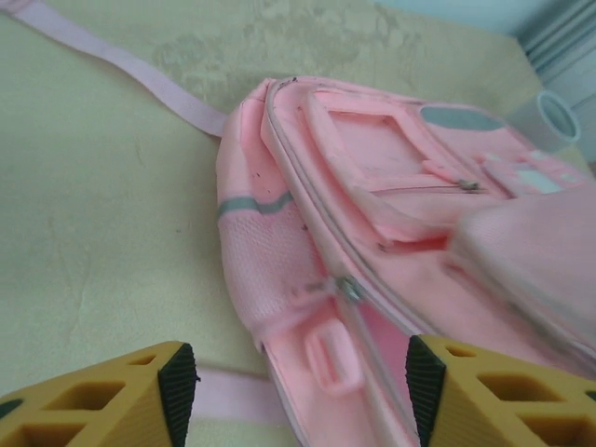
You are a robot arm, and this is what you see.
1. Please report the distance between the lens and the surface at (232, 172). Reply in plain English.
The surface at (232, 172) lies at roughly 230 millimeters from the camera.
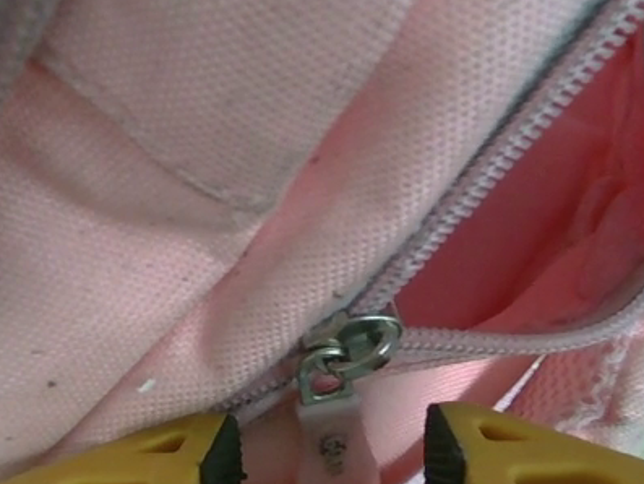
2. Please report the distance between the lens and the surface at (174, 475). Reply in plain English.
The surface at (174, 475) lies at roughly 72 millimeters from the camera.
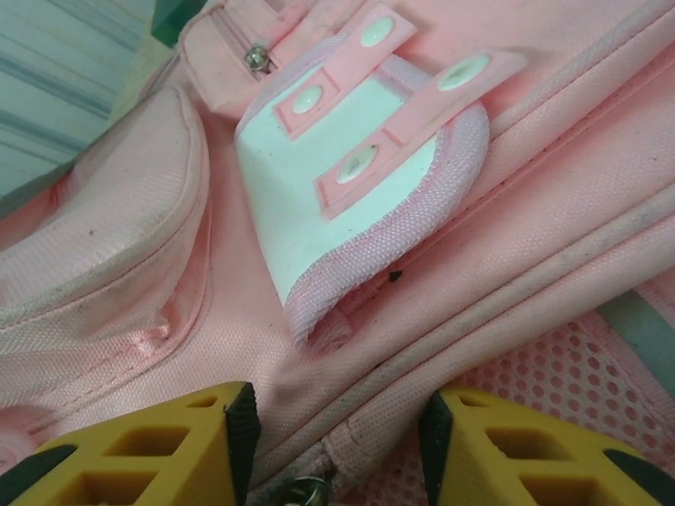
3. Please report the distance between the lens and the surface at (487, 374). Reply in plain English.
The surface at (487, 374) lies at roughly 98 millimeters from the camera.
